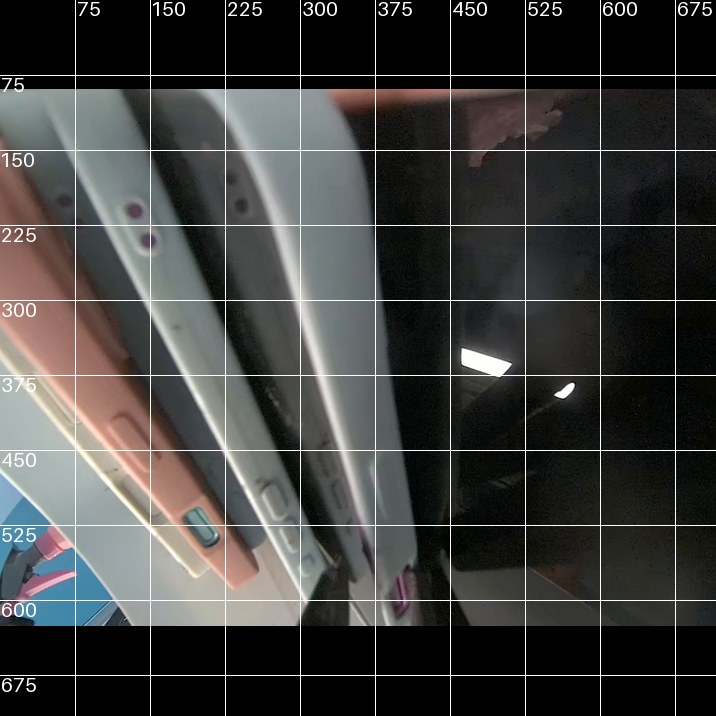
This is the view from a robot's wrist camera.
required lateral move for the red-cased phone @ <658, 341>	right
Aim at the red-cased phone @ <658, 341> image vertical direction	up
